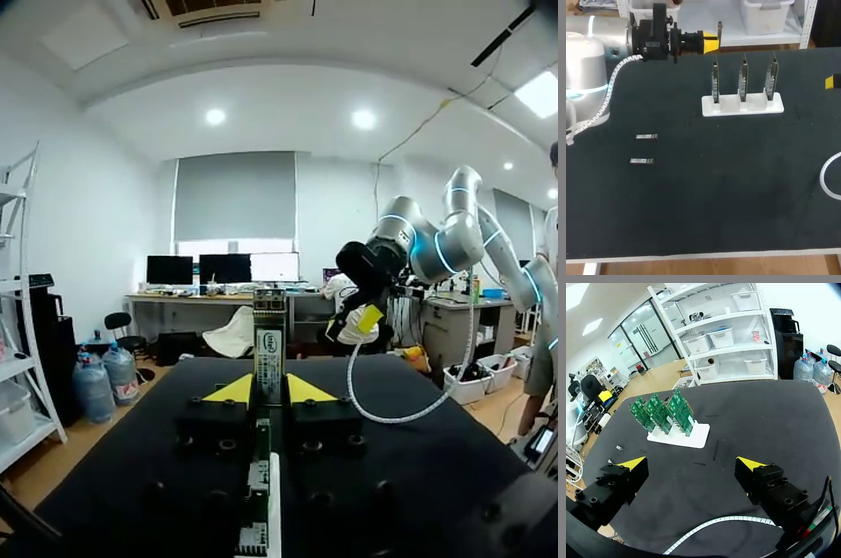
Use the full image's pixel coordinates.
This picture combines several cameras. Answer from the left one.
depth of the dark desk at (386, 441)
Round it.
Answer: Its depth is about 31 centimetres.
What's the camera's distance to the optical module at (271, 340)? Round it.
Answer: Around 11 centimetres.
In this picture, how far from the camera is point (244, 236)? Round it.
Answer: That's 302 centimetres.
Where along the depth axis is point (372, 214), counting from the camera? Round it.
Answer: About 297 centimetres from the camera.
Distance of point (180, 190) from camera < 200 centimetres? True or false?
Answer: False.
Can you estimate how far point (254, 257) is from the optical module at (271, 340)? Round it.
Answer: Somewhere around 280 centimetres.
